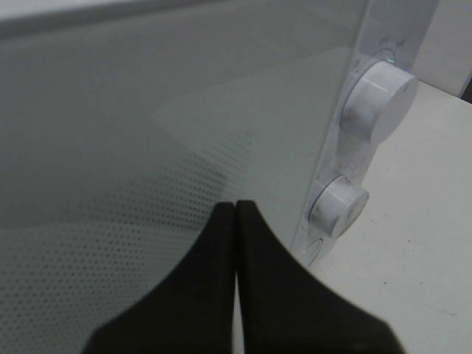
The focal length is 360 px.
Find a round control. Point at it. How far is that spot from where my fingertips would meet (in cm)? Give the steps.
Where the fingertips would meet: pixel (234, 256), depth ≈ 12.1 cm
Round control: pixel (380, 99), depth ≈ 15.8 cm
Forward = object depth - fingertip depth = 15.8 - 12.1 = 3.7 cm
Right of the fingertips ≈ 6.3 cm
Down from the fingertips ≈ -5.8 cm
Distance = sqrt(forward^2 + right^2 + down^2) = sqrt(3.7^2 + 6.3^2 + (-5.8)^2) = 9.3 cm
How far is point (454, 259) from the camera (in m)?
0.34
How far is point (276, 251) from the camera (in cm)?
8.6
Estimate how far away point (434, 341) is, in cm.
27.7
